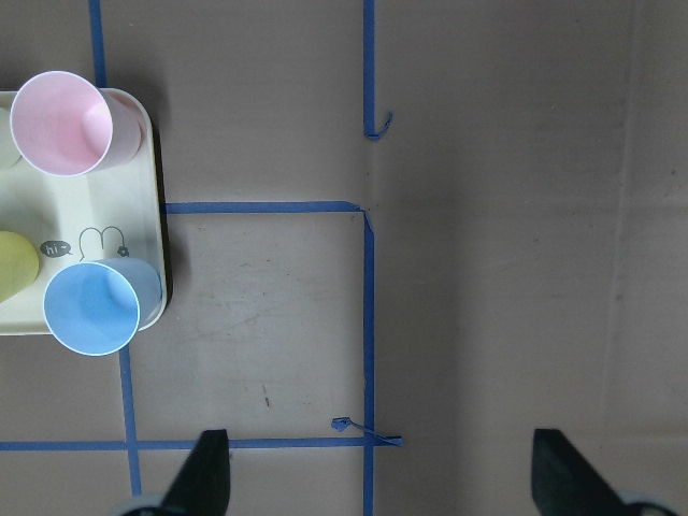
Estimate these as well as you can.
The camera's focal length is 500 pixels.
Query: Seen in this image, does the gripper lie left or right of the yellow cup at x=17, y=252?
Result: right
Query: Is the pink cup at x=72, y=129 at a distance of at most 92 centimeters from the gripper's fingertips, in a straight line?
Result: yes
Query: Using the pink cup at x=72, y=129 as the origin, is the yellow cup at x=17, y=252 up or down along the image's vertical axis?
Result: down
